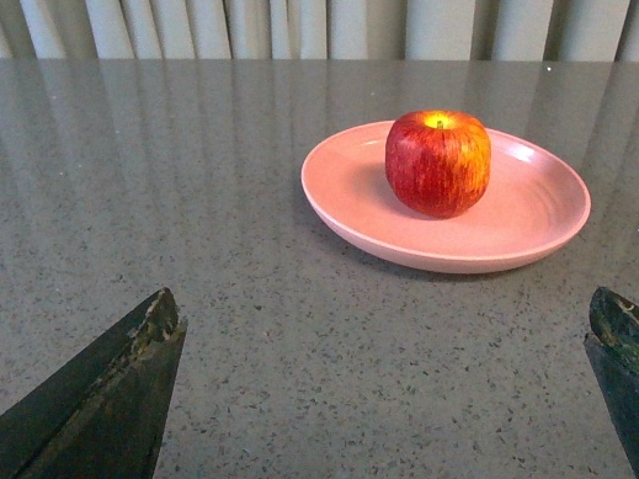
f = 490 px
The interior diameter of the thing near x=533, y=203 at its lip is 18.2 centimeters.
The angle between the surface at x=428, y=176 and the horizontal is 88°.
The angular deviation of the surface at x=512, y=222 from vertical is 84°.
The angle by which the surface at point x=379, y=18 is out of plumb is 3°.
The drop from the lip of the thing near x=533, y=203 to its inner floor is 2.4 centimeters.
